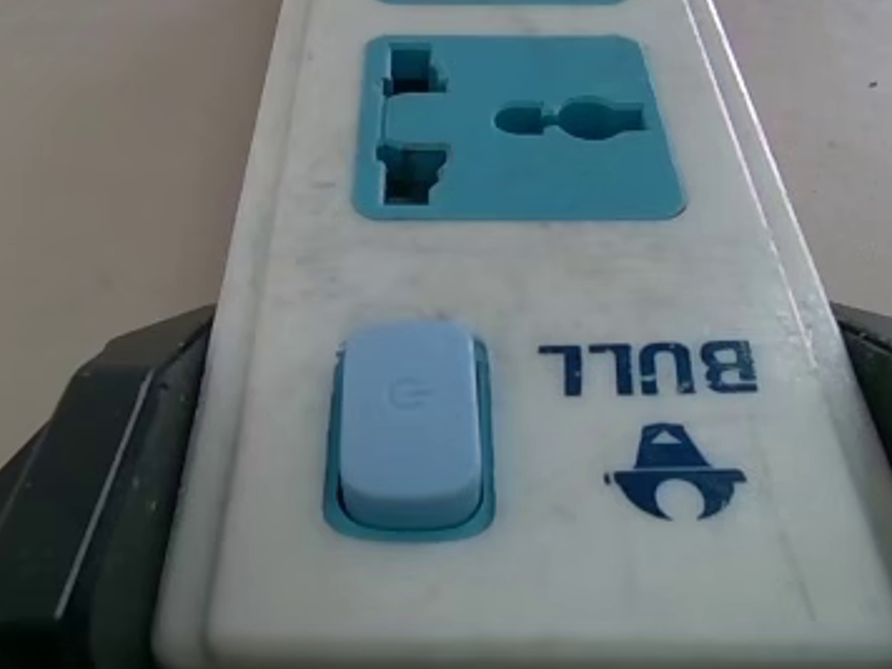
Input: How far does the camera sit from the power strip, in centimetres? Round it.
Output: 7
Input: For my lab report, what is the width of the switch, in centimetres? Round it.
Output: 1
